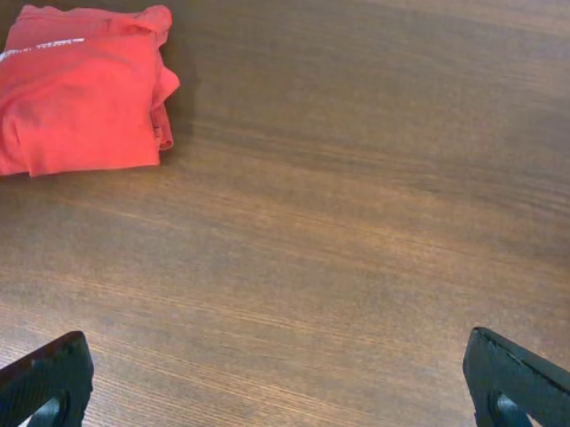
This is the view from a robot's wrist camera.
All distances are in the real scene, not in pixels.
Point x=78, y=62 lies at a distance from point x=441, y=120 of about 39.7 centimeters.
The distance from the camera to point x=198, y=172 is 40.8 centimeters.
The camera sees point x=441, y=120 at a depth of 45.0 centimeters.
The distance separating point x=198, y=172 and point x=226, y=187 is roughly 3.5 centimeters.
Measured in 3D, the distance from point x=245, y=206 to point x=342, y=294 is 13.0 centimeters.
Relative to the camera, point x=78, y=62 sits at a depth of 38.2 centimeters.
